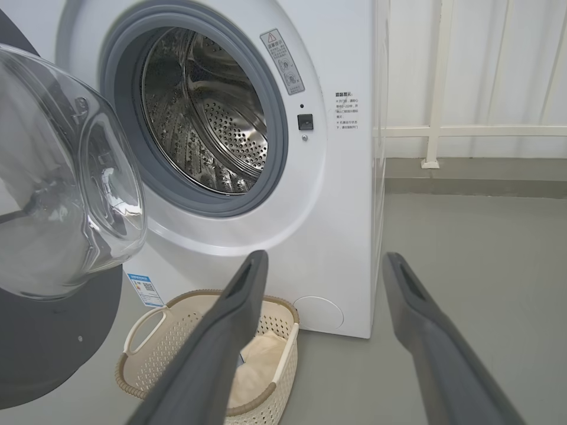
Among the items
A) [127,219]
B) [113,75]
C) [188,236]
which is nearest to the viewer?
[127,219]

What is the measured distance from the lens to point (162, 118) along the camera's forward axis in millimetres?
581

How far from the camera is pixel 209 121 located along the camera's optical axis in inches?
28.55

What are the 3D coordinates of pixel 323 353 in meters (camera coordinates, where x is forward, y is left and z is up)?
(0.574, -0.081, -0.282)

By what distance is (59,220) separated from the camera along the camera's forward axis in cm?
29.0

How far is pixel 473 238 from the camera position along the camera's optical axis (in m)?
0.799

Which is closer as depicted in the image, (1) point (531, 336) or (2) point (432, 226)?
(1) point (531, 336)

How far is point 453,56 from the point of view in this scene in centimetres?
95.2

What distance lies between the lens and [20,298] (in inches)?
10.94

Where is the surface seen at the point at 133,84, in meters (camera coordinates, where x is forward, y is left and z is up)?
(0.499, 0.245, 0.211)

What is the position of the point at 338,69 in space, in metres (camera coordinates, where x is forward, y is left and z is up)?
(0.340, -0.066, 0.171)

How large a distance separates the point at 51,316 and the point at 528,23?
1.334 metres

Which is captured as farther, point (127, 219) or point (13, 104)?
point (127, 219)

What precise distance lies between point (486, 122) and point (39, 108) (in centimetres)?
123.7

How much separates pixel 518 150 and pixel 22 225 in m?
1.416

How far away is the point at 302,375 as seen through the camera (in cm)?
54.4

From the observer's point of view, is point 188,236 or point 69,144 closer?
point 69,144

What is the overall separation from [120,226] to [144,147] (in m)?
0.248

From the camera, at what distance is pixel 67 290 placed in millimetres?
326

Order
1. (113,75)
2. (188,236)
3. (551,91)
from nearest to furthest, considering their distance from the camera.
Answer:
1. (113,75)
2. (188,236)
3. (551,91)

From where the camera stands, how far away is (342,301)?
525 mm

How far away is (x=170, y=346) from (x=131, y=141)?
0.383 meters

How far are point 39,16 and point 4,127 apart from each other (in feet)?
1.055
